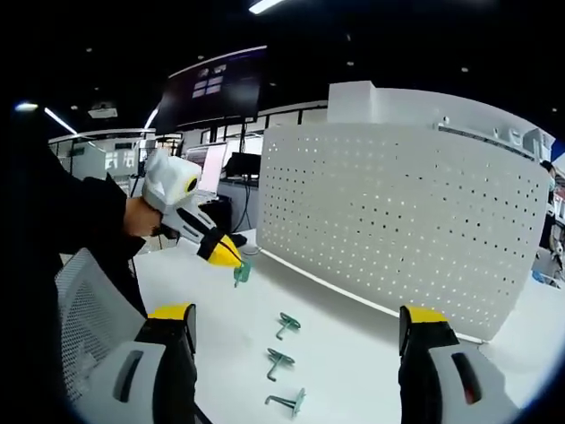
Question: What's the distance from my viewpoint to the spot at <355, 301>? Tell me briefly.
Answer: About 36.4 cm from the camera.

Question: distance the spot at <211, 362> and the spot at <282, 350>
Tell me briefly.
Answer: Close to 11.1 cm.

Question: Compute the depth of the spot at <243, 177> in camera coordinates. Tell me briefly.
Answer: 296.9 cm or so.

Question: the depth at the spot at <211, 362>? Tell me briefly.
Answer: Around 19.5 cm.

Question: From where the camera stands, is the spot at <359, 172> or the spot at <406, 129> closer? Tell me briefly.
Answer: I'd say the spot at <406, 129>.

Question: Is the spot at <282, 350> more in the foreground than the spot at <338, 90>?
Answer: yes

